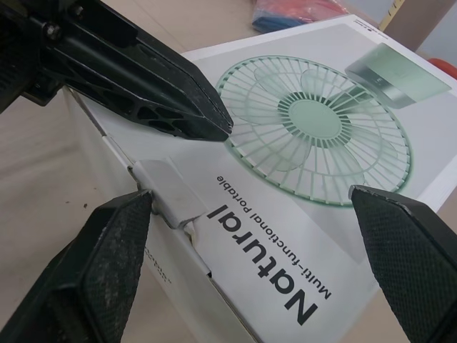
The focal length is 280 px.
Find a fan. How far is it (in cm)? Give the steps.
Pixel: (318, 135)
Edges: (218, 84), (406, 178)
Size in the image = √((406 - 218)² + (178 - 84)²) = 210 px
Real size ≈ 10.5 cm
Distance from the camera = focal length · real size / size in the image = 280 · 10.5 / 210 = 14.0 cm
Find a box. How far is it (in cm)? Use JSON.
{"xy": [255, 254], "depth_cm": 9.7}
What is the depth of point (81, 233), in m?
0.066
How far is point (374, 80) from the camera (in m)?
0.184
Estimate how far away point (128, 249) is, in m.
0.078
